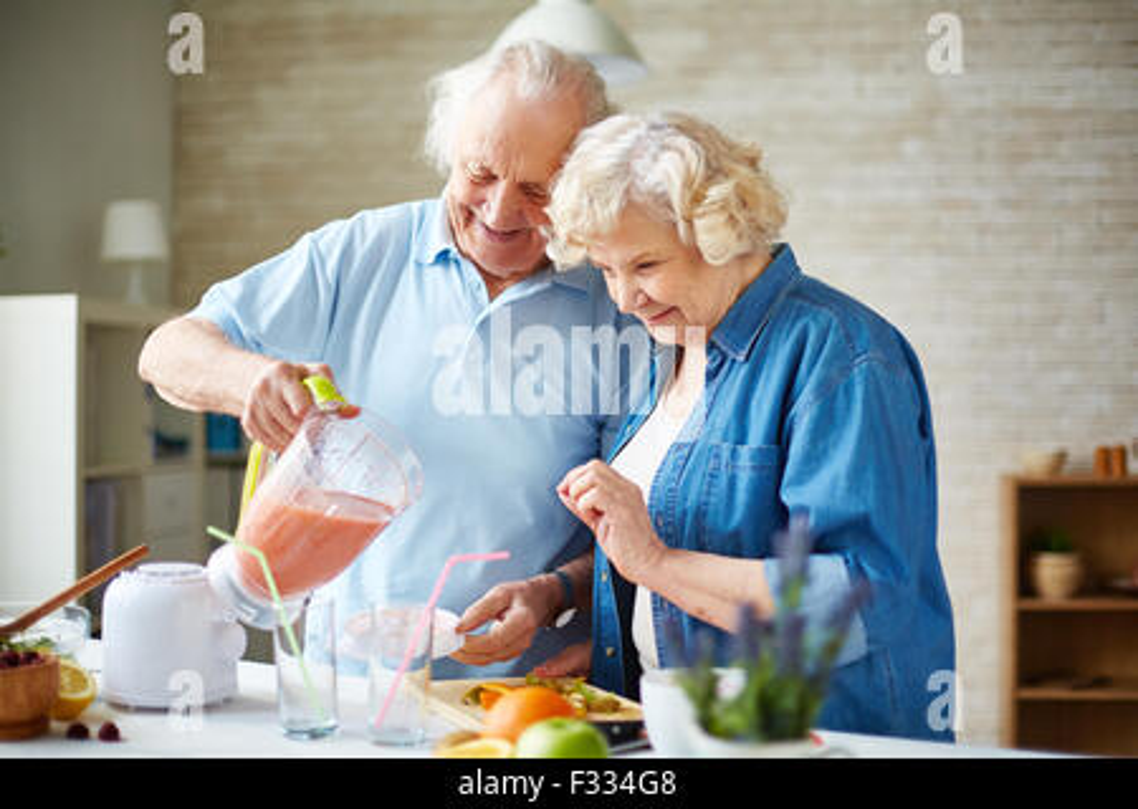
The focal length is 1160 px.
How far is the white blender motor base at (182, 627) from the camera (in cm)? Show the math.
Opposite edges: (165, 563), (165, 710)
Actual size ~ 18.0 cm
Apparent size = 710 - 563 = 147 px
Distance = focal length * actual size / apparent size = 1160 * 18.0 / 147 = 142.0 cm
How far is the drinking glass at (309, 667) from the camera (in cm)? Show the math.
Opposite edges: (309, 596), (315, 738)
Actual size ~ 16.1 cm
Apparent size = sqrt((315 - 309)**2 + (738 - 596)**2) = 142 px
Distance = focal length * actual size / apparent size = 1160 * 16.1 / 142 = 131.5 cm
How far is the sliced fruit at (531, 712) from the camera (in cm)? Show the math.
Opposite edges: (481, 732), (564, 696)
Actual size ~ 9.2 cm
Apparent size = sqrt((564 - 481)**2 + (732 - 696)**2) = 90 px
Distance = focal length * actual size / apparent size = 1160 * 9.2 / 90 = 118.6 cm
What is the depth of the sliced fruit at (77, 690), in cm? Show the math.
Opposite edges: (74, 661), (66, 722)
Actual size ~ 7.3 cm
Apparent size = sqrt((74 - 66)**2 + (722 - 661)**2) = 62 px
Distance = focal length * actual size / apparent size = 1160 * 7.3 / 62 = 136.6 cm
